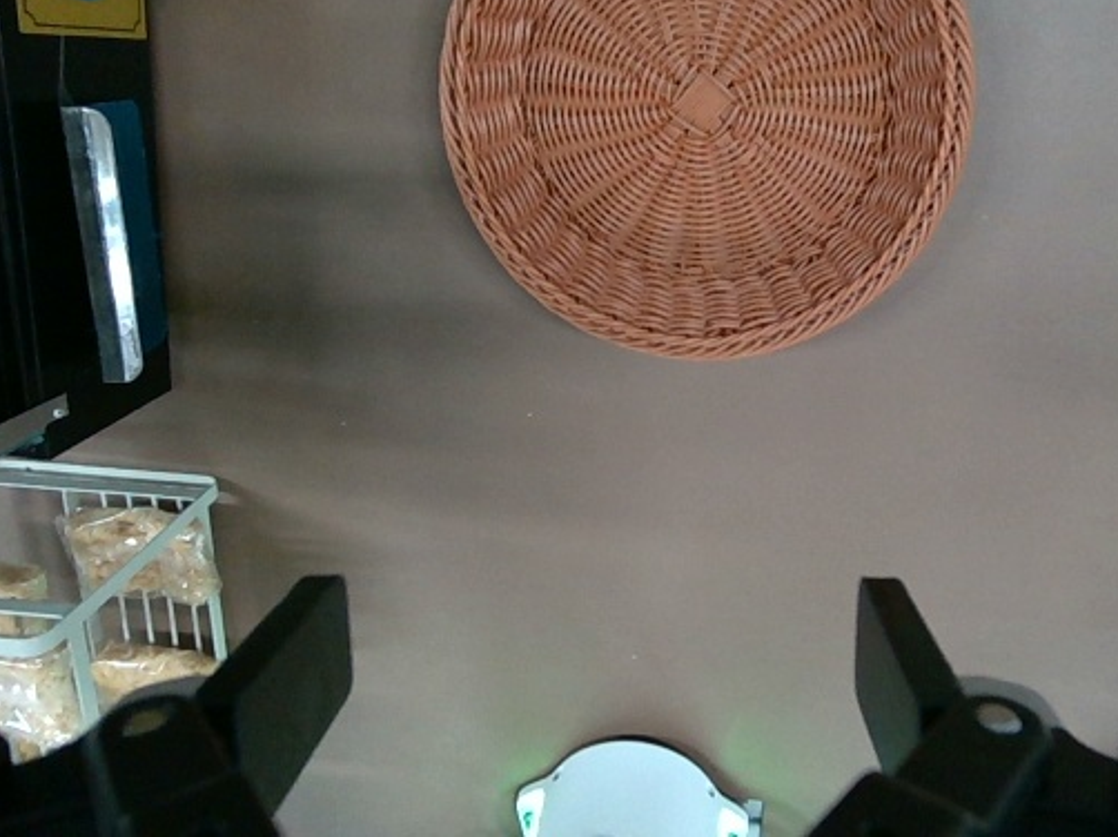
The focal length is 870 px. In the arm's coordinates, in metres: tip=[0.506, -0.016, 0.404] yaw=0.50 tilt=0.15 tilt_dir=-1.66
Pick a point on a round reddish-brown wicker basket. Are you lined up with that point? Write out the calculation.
Round reddish-brown wicker basket: pixel (709, 70)
Where the gripper would land: (703, 218)
Gap right in the image: about 0.004 m
Gap up in the image: about 0.089 m
Image right, in the arm's axes = (cos(yaw), sin(yaw)) = (cos(0.50), sin(0.50)) = (0.878, 0.479)
Image up, in the arm's axes = (-sin(yaw), cos(yaw)) = (-0.479, 0.878)
Move = gap right * image right + gap up * image up = 0.004 * (0.878, 0.479) + 0.089 * (-0.479, 0.878) = (-0.039, 0.080) m
Goal = tip + move = (0.506, -0.016) + (-0.039, 0.080) = (0.467, 0.064) m
Length of the move = sqrt((-0.039)^2 + 0.080^2) = 0.089 m
Lined up (within 0.02 m)? 0.089 >= 0.02, so no
